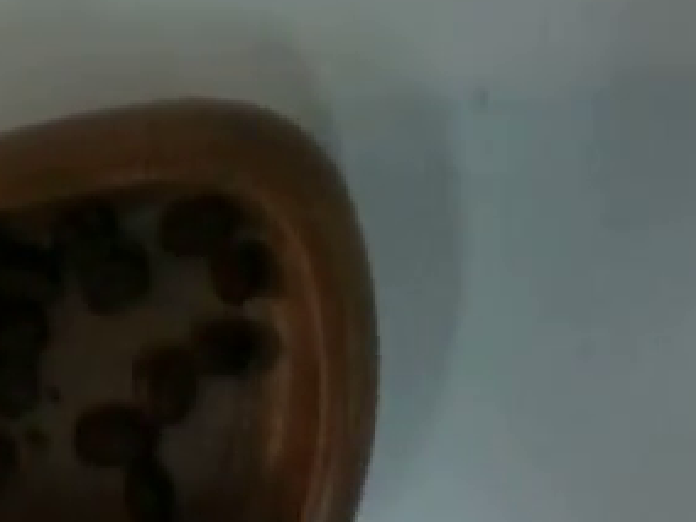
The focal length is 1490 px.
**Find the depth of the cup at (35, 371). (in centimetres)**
Depth: 21.2 centimetres.

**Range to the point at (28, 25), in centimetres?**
20.8 centimetres.

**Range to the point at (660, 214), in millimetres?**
Somewhere near 220 millimetres.

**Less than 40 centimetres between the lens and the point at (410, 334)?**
Yes

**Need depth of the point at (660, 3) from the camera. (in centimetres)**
The depth is 21.5 centimetres.

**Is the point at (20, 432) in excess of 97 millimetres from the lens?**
Yes

